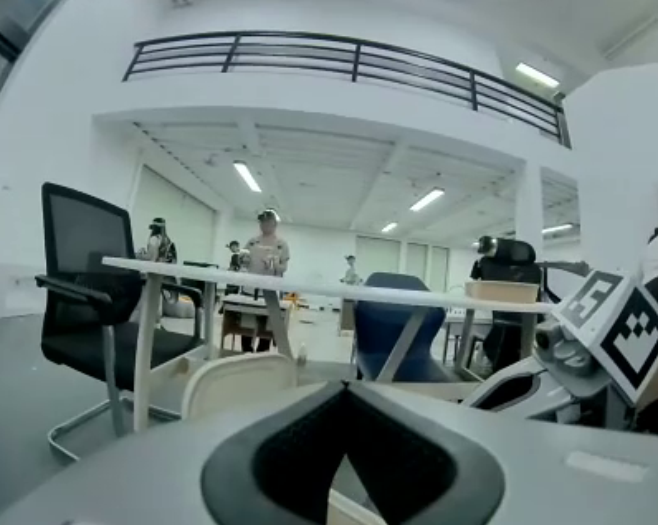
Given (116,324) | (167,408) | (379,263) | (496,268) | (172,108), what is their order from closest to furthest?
(116,324) → (167,408) → (496,268) → (172,108) → (379,263)

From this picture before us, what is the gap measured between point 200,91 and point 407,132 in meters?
2.222

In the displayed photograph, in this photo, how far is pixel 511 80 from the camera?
394.5 centimetres

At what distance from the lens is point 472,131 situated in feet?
7.526

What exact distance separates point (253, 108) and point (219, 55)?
112.0 cm

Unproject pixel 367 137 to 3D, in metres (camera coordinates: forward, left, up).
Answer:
(2.901, -0.469, 1.555)

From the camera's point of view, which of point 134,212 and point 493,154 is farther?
point 134,212

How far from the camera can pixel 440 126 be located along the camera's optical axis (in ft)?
7.484

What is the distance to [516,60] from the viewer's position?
3.456 meters

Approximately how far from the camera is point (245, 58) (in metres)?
2.437

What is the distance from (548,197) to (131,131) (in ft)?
22.604

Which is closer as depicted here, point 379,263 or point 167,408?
point 167,408

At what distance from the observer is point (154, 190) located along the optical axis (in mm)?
3838

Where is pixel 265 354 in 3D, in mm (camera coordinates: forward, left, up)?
(359, 96, -138)

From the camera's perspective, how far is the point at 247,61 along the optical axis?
2.424 meters

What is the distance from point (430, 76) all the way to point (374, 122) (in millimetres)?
1175

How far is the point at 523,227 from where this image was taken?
7.946 ft

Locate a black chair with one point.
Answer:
[91,296]
